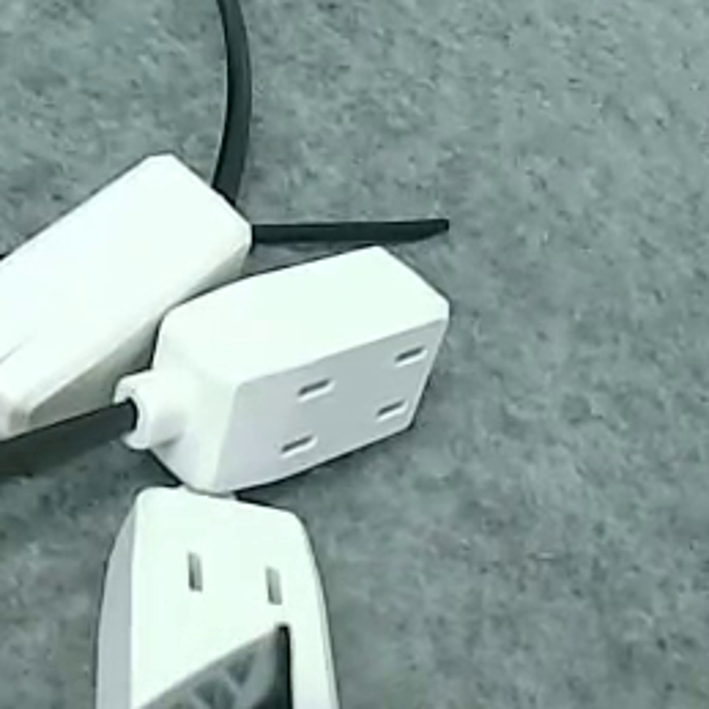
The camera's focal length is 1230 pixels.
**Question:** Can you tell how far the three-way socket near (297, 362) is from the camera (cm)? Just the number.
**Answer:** 18.3

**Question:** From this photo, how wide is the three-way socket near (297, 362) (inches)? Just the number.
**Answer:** 1.3

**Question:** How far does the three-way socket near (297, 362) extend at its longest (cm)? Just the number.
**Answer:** 5.3

